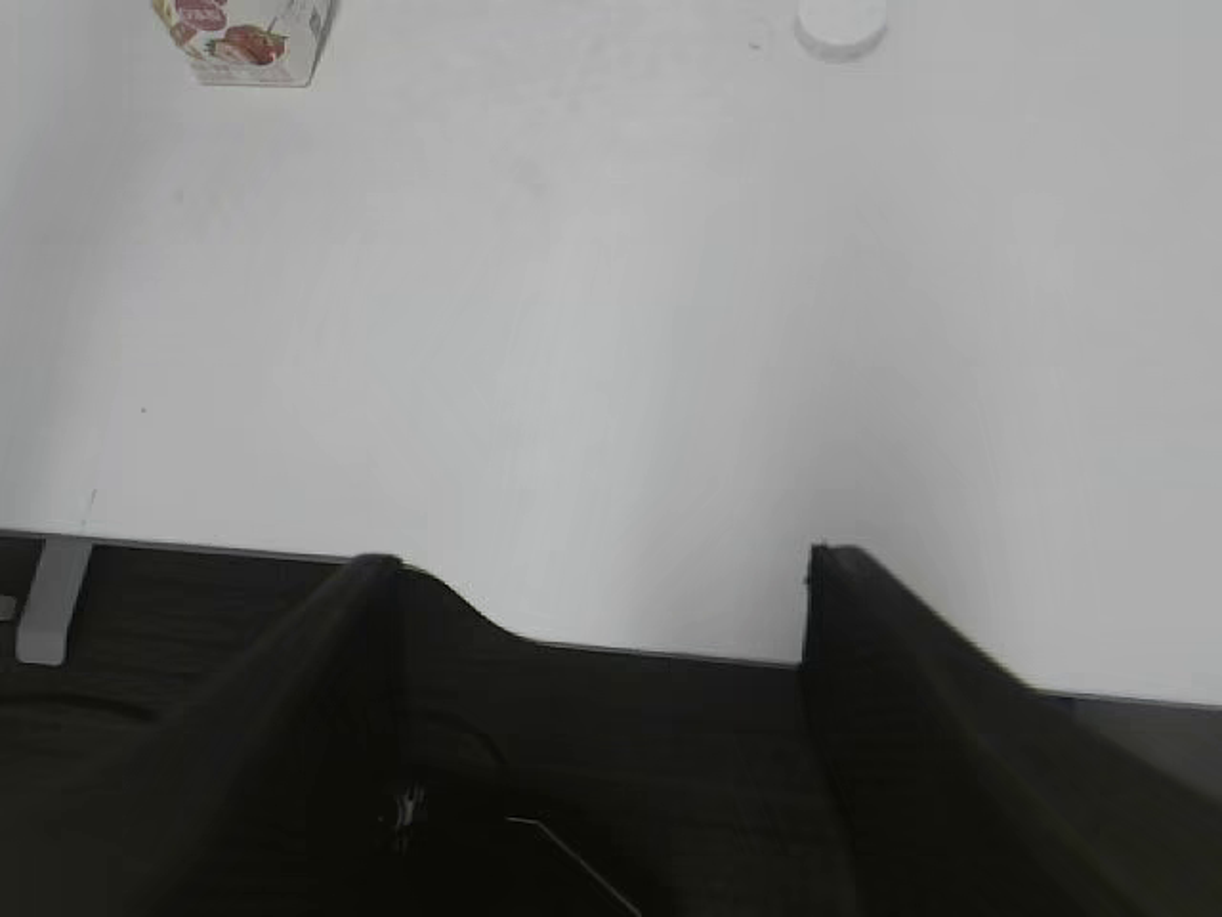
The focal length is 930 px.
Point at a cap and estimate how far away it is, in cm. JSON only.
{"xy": [842, 29], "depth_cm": 41.0}
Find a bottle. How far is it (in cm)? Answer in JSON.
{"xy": [245, 44], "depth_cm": 40.5}
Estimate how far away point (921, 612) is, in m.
0.100
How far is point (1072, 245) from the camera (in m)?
0.370
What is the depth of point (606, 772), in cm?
103.2
